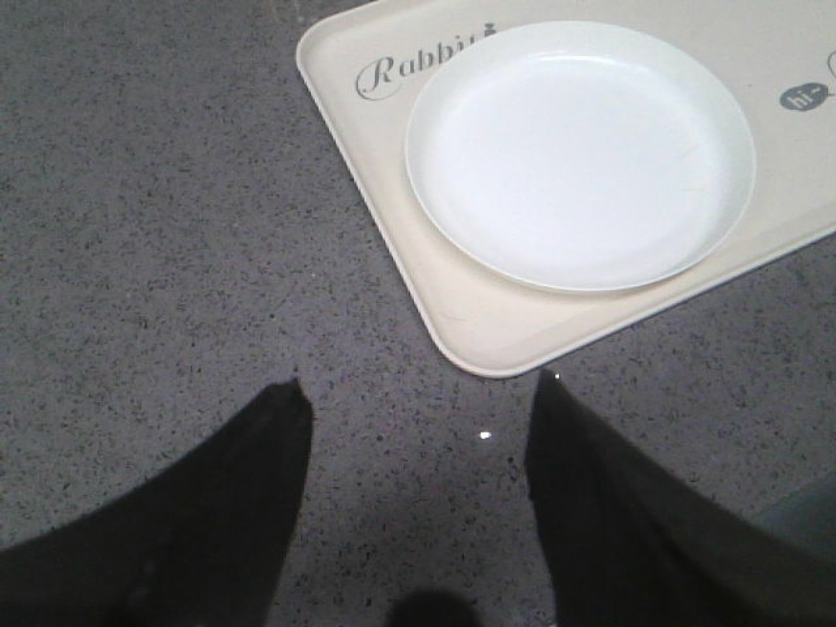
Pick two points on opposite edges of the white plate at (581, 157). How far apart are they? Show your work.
True span ≈ 18.5 cm
Edge pixels: (405, 156), (754, 156)
Span in the image = 754 - 405 = 349 px
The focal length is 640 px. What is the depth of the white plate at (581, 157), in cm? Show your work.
Distance from the camera = focal length · true span / span in the image = 640 · 18.5 / 349 = 33.9 cm
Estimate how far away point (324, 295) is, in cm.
33.2
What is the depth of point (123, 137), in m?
0.392
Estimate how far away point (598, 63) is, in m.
0.393
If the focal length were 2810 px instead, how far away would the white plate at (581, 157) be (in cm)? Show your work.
Distance from the camera = focal length · true span / span in the image = 2810 · 18.5 / 349 = 149.0 cm
